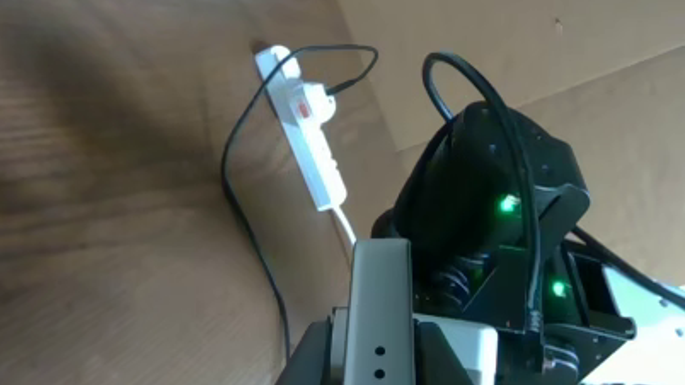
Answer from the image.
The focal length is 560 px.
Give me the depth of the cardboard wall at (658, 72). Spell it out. eighty-six centimetres
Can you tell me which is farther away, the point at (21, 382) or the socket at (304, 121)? the socket at (304, 121)
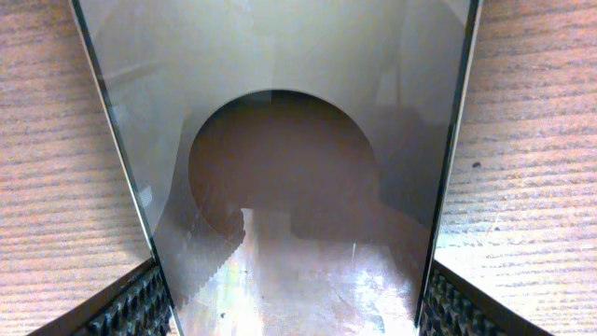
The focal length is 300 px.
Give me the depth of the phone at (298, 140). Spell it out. seven centimetres
